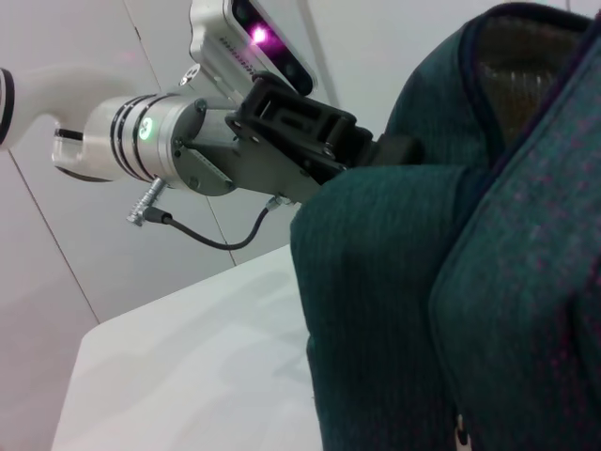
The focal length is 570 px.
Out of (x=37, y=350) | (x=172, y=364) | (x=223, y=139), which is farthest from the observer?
(x=37, y=350)

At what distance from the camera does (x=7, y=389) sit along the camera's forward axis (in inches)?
49.98

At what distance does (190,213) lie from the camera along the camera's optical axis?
129.6 cm

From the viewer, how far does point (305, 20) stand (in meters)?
1.27

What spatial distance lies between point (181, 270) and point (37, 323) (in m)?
0.33

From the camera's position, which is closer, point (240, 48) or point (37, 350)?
point (240, 48)

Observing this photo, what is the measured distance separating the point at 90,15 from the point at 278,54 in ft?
3.43

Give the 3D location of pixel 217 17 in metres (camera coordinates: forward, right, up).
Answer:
(0.319, -0.050, 0.117)

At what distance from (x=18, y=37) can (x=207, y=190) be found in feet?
3.71

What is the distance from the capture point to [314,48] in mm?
1282

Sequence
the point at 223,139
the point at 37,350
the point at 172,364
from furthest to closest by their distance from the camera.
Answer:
the point at 37,350 > the point at 172,364 > the point at 223,139

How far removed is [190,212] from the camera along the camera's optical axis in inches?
51.01

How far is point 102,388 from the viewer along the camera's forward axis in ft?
1.44

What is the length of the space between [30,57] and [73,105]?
1.00 meters

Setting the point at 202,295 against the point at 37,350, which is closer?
the point at 202,295

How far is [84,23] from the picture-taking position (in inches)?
48.10

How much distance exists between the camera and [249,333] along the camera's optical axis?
448 millimetres

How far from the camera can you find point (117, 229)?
1.27 m

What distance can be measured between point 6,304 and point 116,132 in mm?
1097

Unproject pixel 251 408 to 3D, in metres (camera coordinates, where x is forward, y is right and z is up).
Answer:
(0.350, -0.034, -0.110)

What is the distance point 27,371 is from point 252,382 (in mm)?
1094

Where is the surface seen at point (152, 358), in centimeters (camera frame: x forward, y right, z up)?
(46.3, -12.5, -10.6)

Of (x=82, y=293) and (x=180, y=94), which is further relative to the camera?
(x=82, y=293)
